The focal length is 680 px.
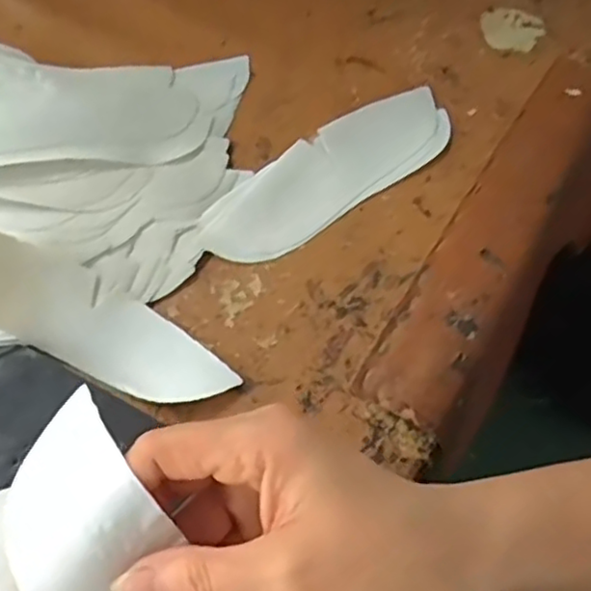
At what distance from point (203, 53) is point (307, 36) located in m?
0.084

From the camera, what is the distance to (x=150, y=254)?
435 mm

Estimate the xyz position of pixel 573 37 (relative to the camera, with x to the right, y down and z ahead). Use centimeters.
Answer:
(22.7, -21.1, 56.6)

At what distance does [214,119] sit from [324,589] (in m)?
0.364

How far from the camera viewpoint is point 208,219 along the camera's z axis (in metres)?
0.450

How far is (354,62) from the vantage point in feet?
1.776

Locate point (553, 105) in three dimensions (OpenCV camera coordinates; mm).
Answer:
(196, -144, 522)

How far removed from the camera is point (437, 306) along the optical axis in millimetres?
432

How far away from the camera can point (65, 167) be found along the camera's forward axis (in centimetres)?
43.9

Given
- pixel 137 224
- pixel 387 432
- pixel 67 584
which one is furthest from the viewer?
pixel 137 224

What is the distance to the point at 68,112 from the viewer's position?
457mm

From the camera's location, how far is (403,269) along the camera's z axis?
17.73 inches

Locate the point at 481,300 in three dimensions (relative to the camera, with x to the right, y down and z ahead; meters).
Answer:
(0.120, 0.003, 0.436)

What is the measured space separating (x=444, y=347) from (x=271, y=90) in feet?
0.792

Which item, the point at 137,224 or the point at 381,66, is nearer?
the point at 137,224

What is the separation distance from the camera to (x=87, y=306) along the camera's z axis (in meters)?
0.414

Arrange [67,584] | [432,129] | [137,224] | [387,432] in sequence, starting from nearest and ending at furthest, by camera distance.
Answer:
[67,584] → [387,432] → [137,224] → [432,129]

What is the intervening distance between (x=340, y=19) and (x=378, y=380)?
0.317 m

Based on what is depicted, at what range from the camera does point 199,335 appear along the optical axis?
0.422m

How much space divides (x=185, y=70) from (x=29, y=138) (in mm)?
138

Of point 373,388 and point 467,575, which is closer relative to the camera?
point 467,575

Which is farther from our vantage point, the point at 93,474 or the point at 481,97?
the point at 481,97

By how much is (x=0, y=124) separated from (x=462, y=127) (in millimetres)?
324
